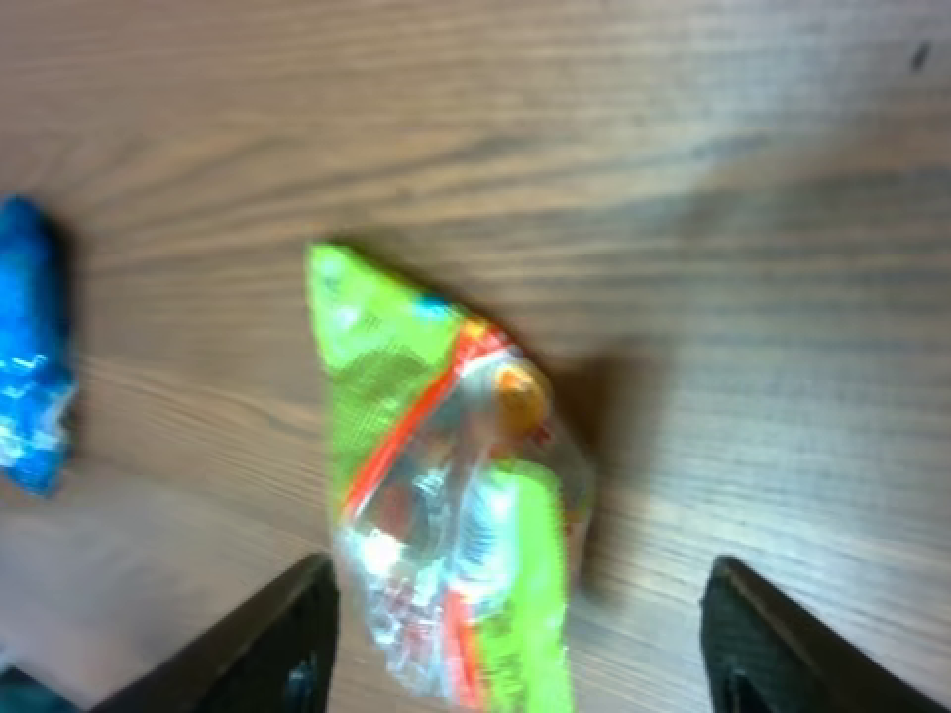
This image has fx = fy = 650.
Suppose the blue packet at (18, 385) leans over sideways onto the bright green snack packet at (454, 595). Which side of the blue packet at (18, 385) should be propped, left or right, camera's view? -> right
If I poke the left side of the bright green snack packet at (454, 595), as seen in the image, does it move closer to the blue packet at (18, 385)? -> no
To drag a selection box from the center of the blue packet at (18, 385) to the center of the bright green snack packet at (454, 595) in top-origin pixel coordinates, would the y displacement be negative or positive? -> positive
